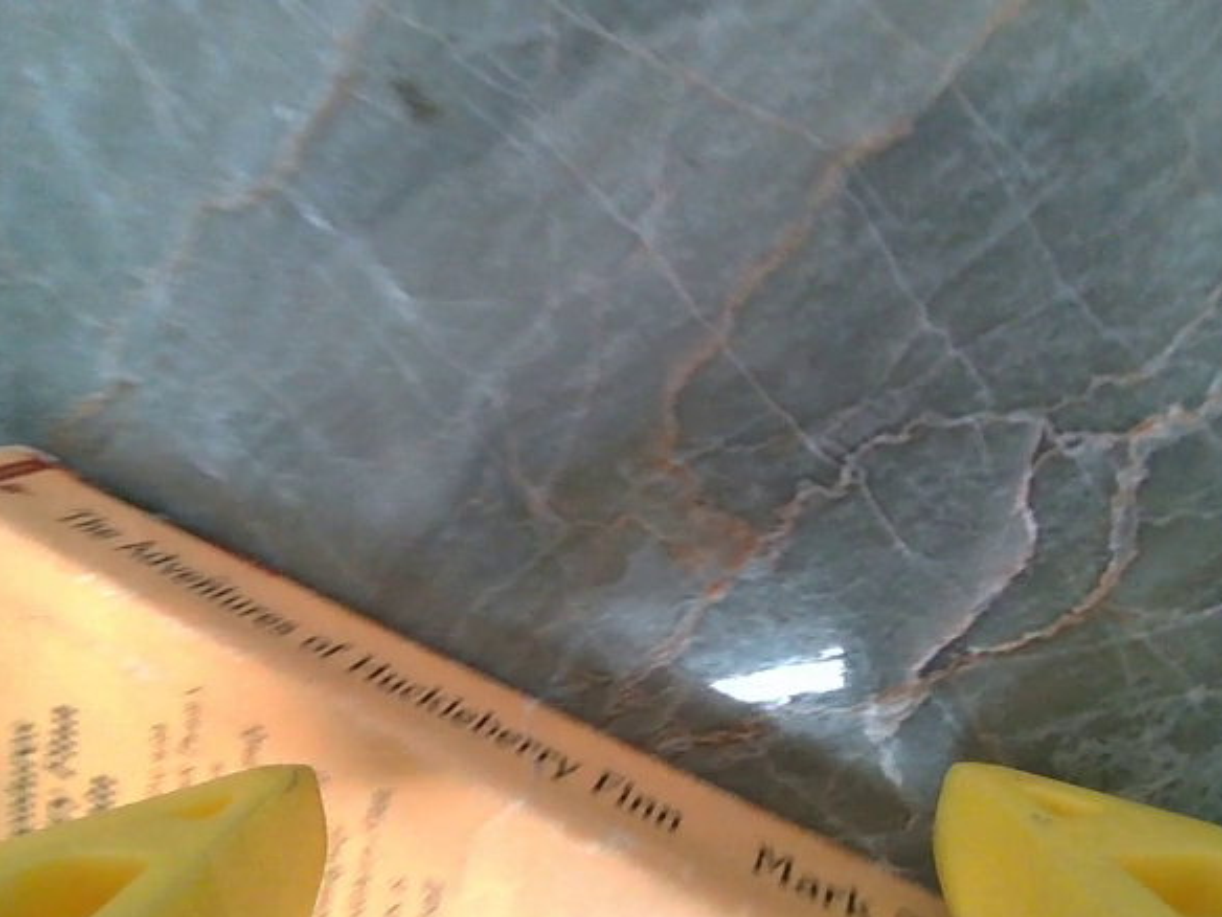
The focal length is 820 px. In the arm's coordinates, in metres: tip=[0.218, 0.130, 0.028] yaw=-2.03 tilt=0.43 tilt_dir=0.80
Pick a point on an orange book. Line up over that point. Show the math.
Orange book: pixel (522, 859)
Where the gripper would land: (642, 782)
Error right in the picture ~ -0.012 m
Error up in the picture ~ -0.008 m
Picture right, in the arm's axes = (cos(yaw), sin(yaw)) = (cos(-2.03), sin(-2.03)) = (-0.443, -0.896)
Picture up, in the arm's axes = (-sin(yaw), cos(yaw)) = (0.896, -0.443)
Move = error right * picture right + error up * picture up = -0.012 * (-0.443, -0.896) + (-0.008) * (0.896, -0.443) = (-0.002, 0.014) m
Target = tip + move = (0.218, 0.130) + (-0.002, 0.014) = (0.216, 0.144) m
Distance to move = sqrt((-0.002)**2 + 0.014**2) = 0.014 m
Lined up before the move (within 0.02 m)? 0.014 < 0.02, so yes
